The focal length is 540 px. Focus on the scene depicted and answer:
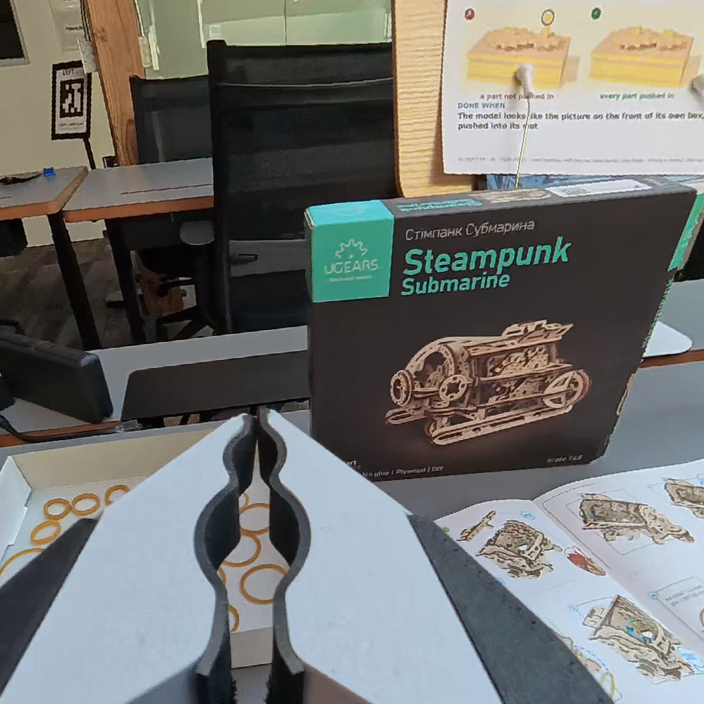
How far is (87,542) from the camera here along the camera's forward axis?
0.08 meters

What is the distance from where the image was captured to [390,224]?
291 millimetres

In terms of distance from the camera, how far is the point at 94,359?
41.0 centimetres

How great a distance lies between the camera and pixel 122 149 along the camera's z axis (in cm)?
237.8

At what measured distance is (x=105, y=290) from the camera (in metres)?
3.07
